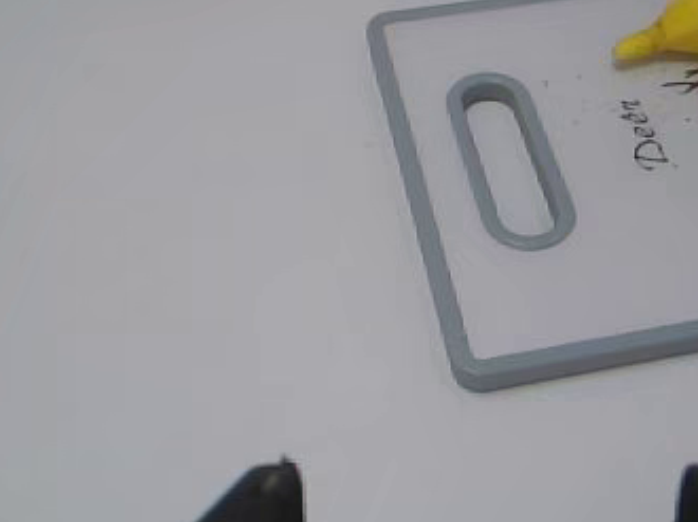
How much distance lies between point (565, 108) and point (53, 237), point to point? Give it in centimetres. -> 23.3 centimetres.
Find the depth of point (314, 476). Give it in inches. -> 14.8 inches.
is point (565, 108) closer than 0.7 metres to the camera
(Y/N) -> Y.
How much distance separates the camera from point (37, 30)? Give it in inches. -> 21.6 inches.
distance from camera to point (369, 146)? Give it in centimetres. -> 47.8 centimetres.
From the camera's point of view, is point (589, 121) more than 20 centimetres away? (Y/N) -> Y.
